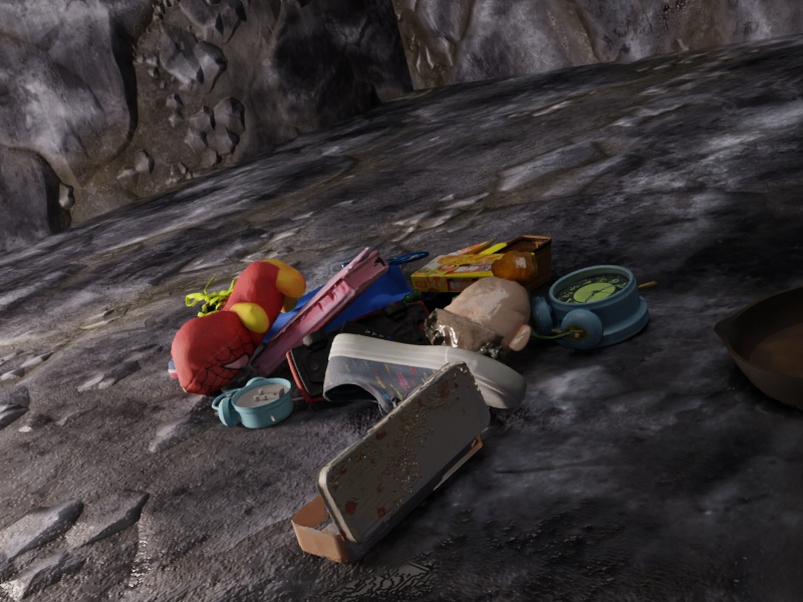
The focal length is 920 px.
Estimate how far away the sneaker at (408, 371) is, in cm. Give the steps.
Edge pixels: (326, 365), (525, 390)
Physical size across the line of sight ≈ 21.5 cm
Apparent size = sqrt((525 - 326)^2 + (390 - 365)^2) = 201 px
Distance = focal length * physical size / apparent size = 920 * 21.5 / 201 = 98.4 cm
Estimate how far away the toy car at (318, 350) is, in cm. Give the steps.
Edge pixels: (294, 381), (426, 309)
Physical size across the line of sight ≈ 18.6 cm
Apparent size = sqrt((426 - 294)^2 + (381 - 309)^2) = 150 px
Distance = focal length * physical size / apparent size = 920 * 18.6 / 150 = 114.1 cm
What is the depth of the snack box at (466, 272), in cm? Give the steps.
Edge pixels: (411, 276), (536, 270)
Physical size across the line of sight ≈ 16.5 cm
Apparent size = sqrt((536 - 411)^2 + (276 - 270)^2) = 125 px
Distance = focal length * physical size / apparent size = 920 * 16.5 / 125 = 121.4 cm
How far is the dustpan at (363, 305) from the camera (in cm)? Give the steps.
Edge pixels: (264, 339), (408, 277)
Physical size across the line of sight ≈ 22.8 cm
Apparent size = sqrt((408 - 264)^2 + (339 - 277)^2) = 157 px
Distance = focal length * physical size / apparent size = 920 * 22.8 / 157 = 133.6 cm
